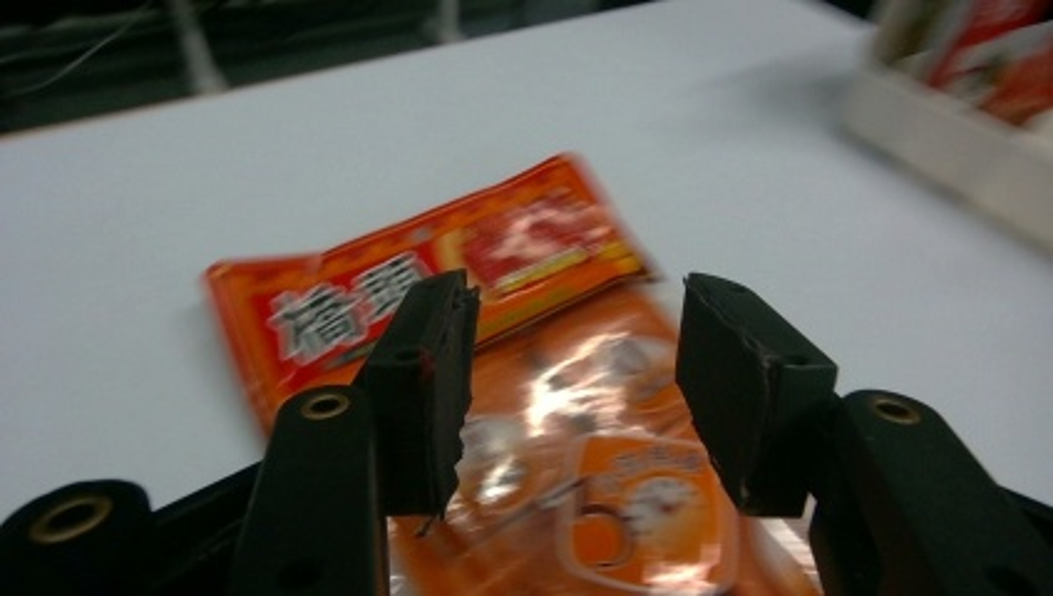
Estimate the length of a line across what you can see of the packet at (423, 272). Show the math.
Physical size: about 18.2 cm
Endpoints: (231, 351), (602, 200)
Size in pixels = sqrt((602 - 231)^2 + (351 - 200)^2) = 401 px
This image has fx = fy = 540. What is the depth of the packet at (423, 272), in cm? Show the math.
Distance = focal length * physical size / size in pixels = 540 * 18.2 / 401 = 24.5 cm
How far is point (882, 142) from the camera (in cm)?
36.6
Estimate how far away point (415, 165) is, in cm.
31.4
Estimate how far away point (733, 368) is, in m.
0.08
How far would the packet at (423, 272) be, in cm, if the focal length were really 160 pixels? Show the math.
Distance = focal length * physical size / size in pixels = 160 * 18.2 / 401 = 7.3 cm
